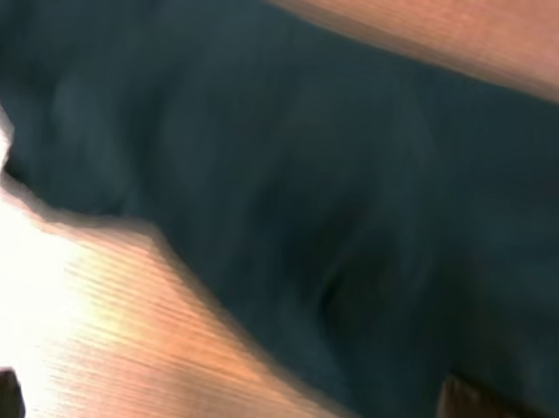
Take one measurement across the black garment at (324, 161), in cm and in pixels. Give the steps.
Actual size ≈ 13.1 cm
Edges: (263, 345), (364, 46)
Size in the image = √((364 − 263)² + (345 − 46)²) = 316 px
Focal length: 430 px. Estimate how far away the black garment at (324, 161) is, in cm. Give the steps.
Depth = focal length × actual size / size in the image = 430 × 13.1 / 316 = 17.8 cm
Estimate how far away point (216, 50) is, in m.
0.169
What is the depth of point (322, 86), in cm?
17.4
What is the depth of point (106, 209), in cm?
17.1
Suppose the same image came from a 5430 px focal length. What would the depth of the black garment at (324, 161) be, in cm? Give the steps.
Depth = focal length × actual size / size in the image = 5430 × 13.1 / 316 = 225.1 cm
